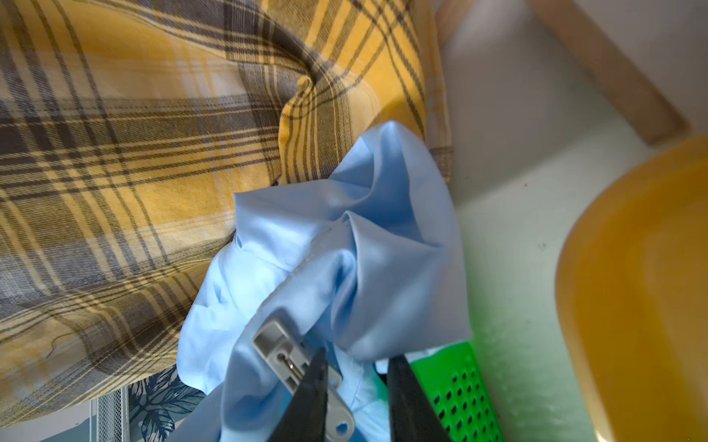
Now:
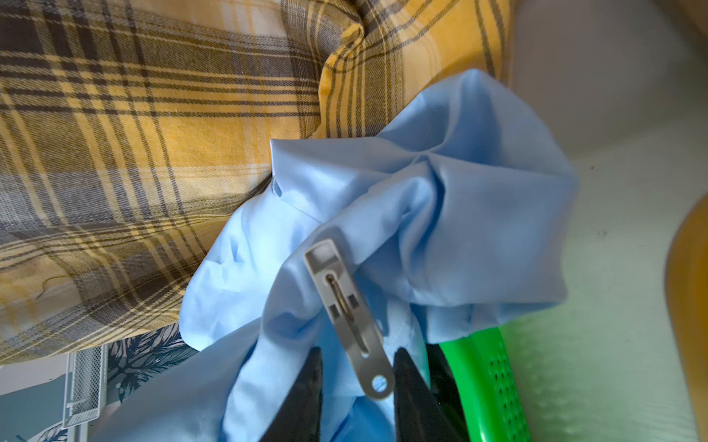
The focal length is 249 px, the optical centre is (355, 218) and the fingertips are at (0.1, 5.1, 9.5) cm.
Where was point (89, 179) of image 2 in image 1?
[80, 248]
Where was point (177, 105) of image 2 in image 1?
[151, 173]
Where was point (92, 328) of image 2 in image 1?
[98, 378]
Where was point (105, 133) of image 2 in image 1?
[90, 206]
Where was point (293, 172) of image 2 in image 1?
[250, 225]
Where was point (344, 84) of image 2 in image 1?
[300, 130]
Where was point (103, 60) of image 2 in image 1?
[80, 146]
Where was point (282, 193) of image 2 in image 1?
[242, 244]
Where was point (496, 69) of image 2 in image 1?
[419, 111]
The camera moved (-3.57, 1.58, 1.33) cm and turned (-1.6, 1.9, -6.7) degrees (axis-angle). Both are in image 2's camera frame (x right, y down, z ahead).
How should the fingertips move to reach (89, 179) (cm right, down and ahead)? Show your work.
In image 1: (80, 248)
Lens distortion: small
With the camera's turn undone = (80, 248) rotated by (1.6, -1.9, 6.7) degrees = (60, 208)
Shift in x = 60 − 89 = -29 px
Pixels from centre = 60 − 355 = -295 px
Depth = (focal length × move right − pixels from centre × move ahead) ÷ shift = (249 × (-3.57) − (-295) × 1.33) ÷ (-29) = (-888.93 − (-392.35)) ÷ (-29) = -496.58 ÷ (-29) = 17.1 cm
Right of the camera ≈ -18.4 cm
Down from the camera ≈ -2.5 cm
Offset = (right, down, depth) − fingertips = (-18.4, -2.5, 17.1) − (0.1, 5.1, 9.5) = (-18.5, -7.6, 7.6) cm
Is that point where the fingertips would close? no
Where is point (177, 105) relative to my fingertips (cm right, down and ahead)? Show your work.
In image 1: (151, 173)
Lens distortion: small, but non-square pixels can throw off triangulation
Estimated depth ≈ 17.0 cm
Right of the camera ≈ -12.2 cm
Down from the camera ≈ -7.2 cm
Offset = (right, down, depth) − fingertips = (-12.2, -7.2, 17.0) − (0.1, 5.1, 9.5) = (-12.3, -12.3, 7.5) cm
Is that point where the fingertips would close? no
